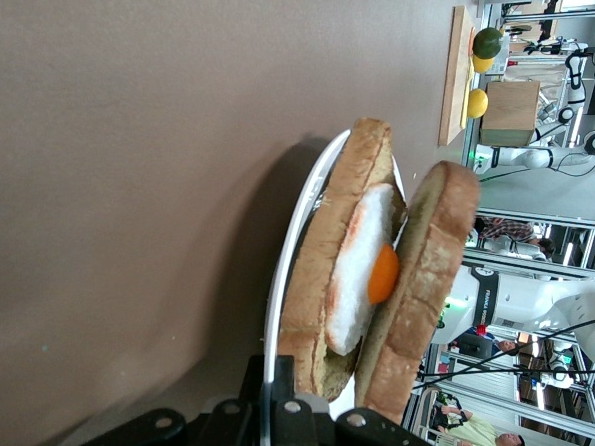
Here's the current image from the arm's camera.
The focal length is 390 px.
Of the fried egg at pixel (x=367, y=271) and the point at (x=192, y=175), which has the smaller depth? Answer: point at (x=192, y=175)
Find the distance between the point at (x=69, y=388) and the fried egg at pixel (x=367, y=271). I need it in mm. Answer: 129
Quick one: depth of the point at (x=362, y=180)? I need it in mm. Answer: 181
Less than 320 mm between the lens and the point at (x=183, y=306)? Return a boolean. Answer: true
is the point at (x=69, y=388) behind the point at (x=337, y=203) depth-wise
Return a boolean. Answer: false
